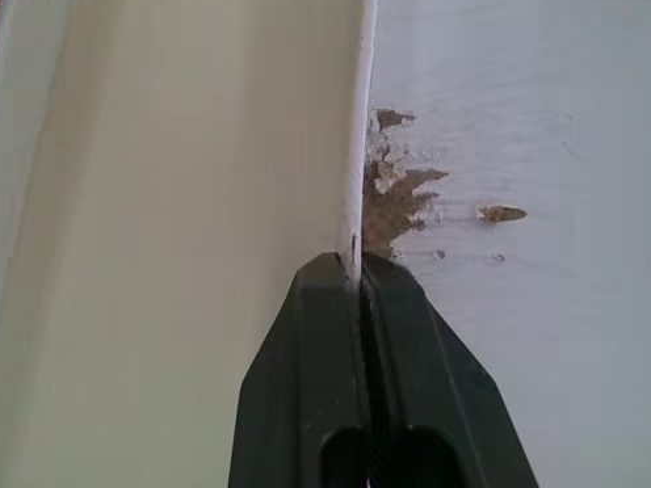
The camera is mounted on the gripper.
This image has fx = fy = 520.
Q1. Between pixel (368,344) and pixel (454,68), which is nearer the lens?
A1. pixel (368,344)

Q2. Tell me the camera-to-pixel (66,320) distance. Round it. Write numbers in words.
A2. four inches

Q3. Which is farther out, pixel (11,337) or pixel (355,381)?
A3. pixel (11,337)

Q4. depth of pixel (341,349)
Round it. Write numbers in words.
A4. three inches

